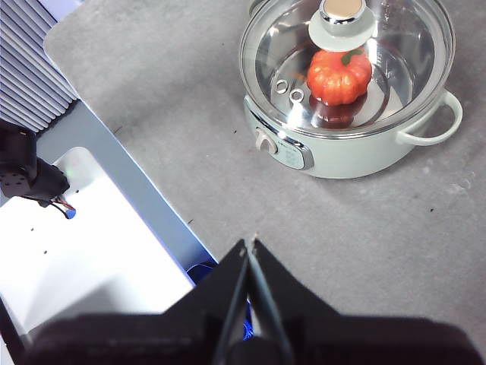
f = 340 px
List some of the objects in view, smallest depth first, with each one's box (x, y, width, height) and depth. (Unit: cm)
1. orange toy pumpkin: [307, 47, 65, 59], 42.4 cm
2. white electric cooking pot: [240, 0, 222, 179], 43.2 cm

